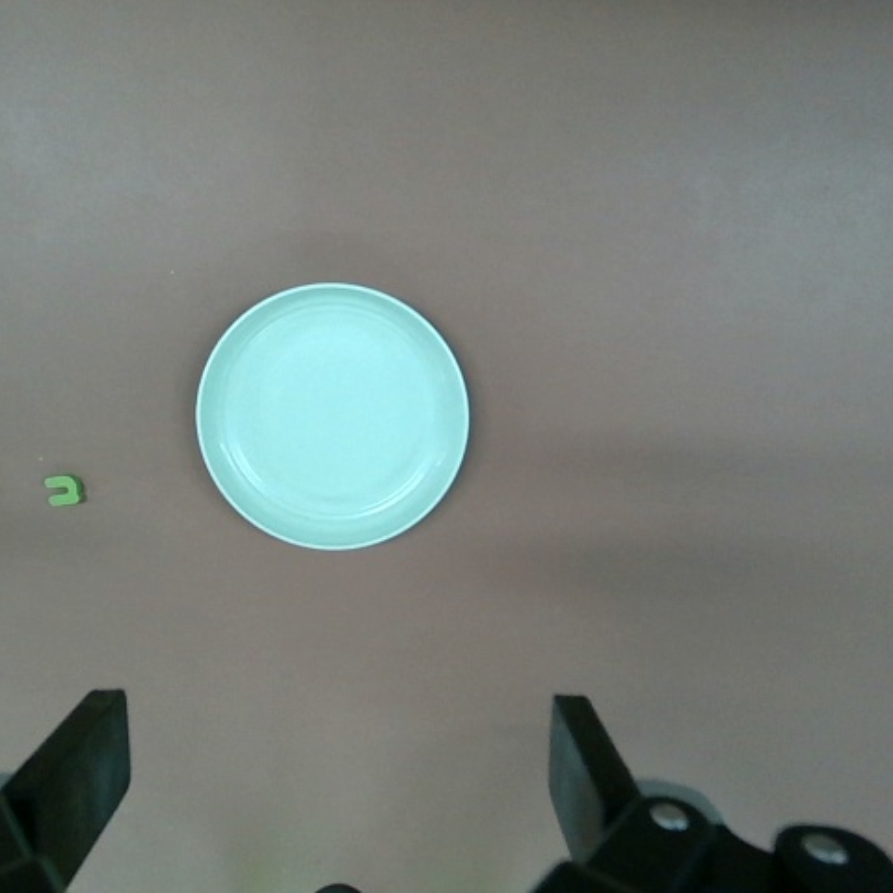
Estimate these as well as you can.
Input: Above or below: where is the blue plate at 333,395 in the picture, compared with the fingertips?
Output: Above.
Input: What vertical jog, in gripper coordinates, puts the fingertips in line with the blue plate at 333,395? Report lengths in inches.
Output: Up 2.2in.
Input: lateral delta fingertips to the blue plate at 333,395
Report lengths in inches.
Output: Left 1.2in.
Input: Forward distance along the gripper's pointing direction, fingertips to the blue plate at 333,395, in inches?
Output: 15.3in.
